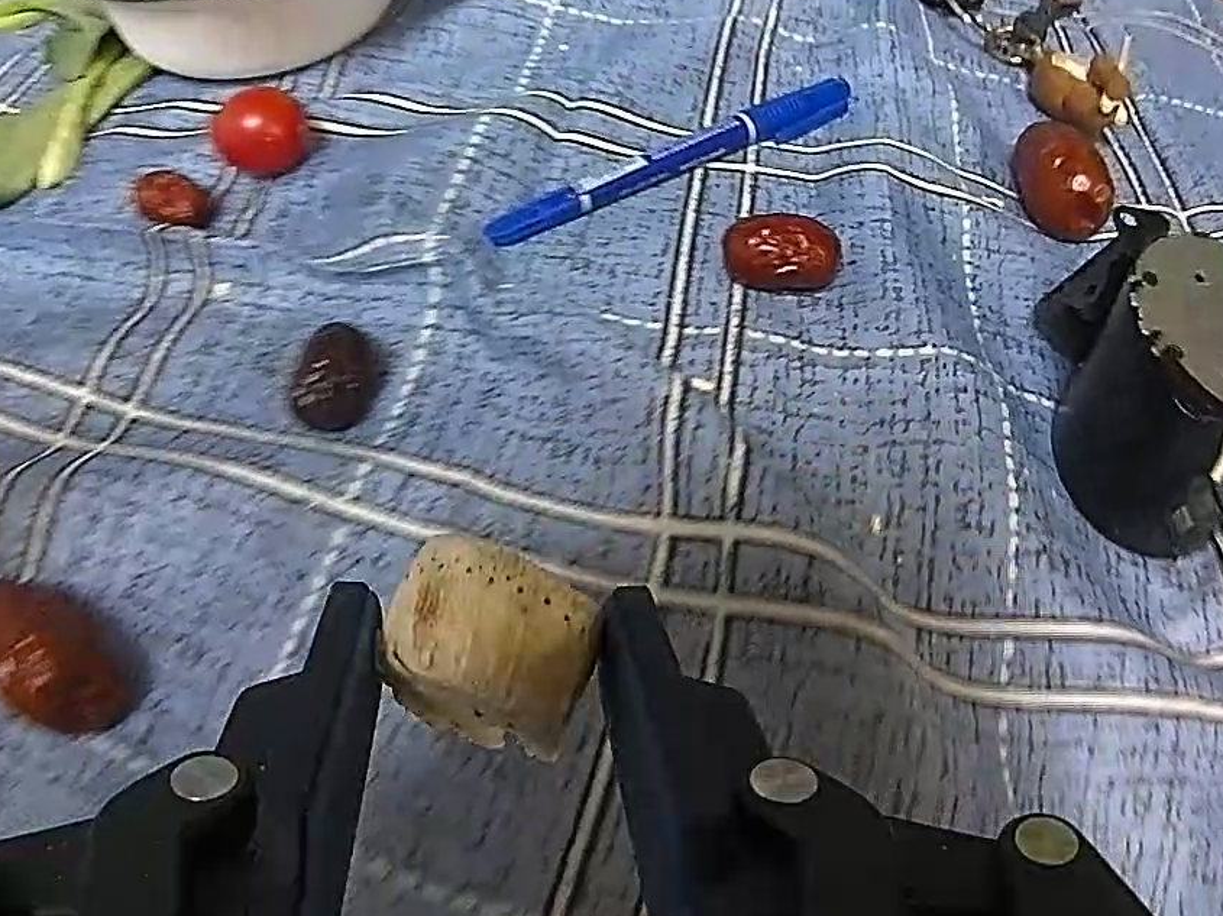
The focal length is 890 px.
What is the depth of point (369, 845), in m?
0.151
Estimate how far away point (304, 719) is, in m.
0.087
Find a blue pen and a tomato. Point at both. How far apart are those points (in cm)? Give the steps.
Blue pen: pixel (812, 107), depth ≈ 27.0 cm
Tomato: pixel (258, 133), depth ≈ 26.6 cm
Gap across the image ≈ 18.0 cm
Depth gap = 27.0 − 26.6 = 0.4 cm
Straight-line distance = √(gap across the image² + depth gap²) = √(18.0² + 0.4²) = 18.0 cm
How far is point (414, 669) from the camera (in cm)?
10.3
